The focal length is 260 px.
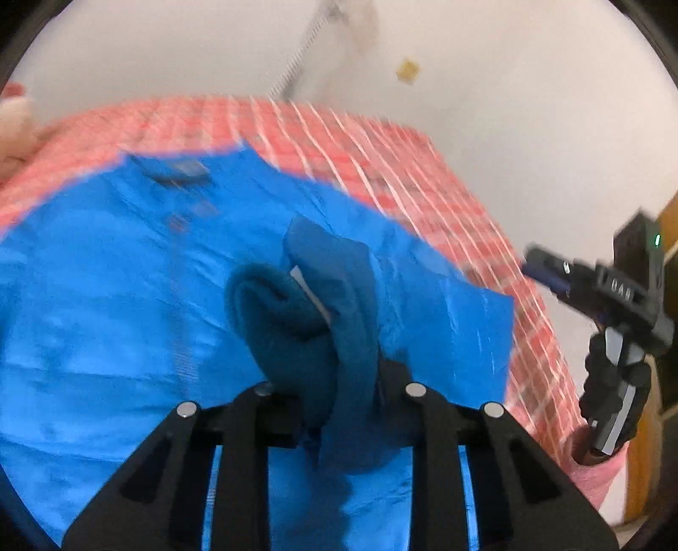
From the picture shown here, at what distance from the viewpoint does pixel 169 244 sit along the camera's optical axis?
0.191 metres

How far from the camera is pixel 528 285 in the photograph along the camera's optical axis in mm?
427

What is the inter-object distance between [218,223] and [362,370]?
205mm

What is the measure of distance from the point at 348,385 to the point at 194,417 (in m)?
0.050

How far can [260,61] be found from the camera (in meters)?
0.615

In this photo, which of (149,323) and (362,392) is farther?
(149,323)

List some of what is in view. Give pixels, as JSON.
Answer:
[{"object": "zip-front jacket", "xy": [106, 297]}]

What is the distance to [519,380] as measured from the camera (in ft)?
0.882

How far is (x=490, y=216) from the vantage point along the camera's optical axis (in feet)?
1.738

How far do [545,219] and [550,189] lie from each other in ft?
0.475

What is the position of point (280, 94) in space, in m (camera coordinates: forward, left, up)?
(0.621, 0.175, 0.549)

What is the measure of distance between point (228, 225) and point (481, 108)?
1434 mm

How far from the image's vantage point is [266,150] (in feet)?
1.131

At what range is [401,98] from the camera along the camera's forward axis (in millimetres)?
908

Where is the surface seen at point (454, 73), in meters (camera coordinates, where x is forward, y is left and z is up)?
(0.814, -0.520, 0.923)

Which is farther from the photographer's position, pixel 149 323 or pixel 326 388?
pixel 149 323

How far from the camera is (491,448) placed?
0.166ft
